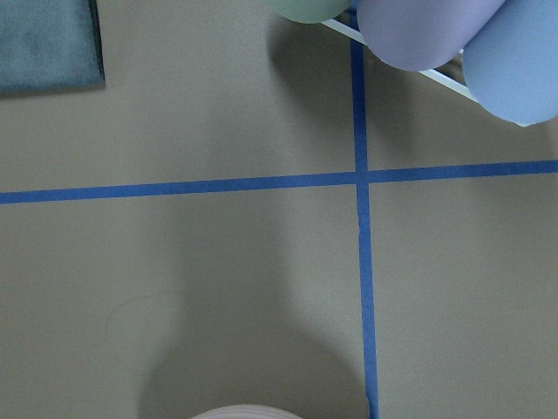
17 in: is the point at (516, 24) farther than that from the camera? nope
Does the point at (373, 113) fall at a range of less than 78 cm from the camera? yep
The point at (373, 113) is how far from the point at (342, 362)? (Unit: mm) Close to 209 mm.
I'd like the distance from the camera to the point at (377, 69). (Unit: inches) Close to 13.0 in.
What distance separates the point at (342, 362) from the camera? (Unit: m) Roughly 0.340 m.
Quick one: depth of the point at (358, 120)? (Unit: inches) I'd say 13.1 in.
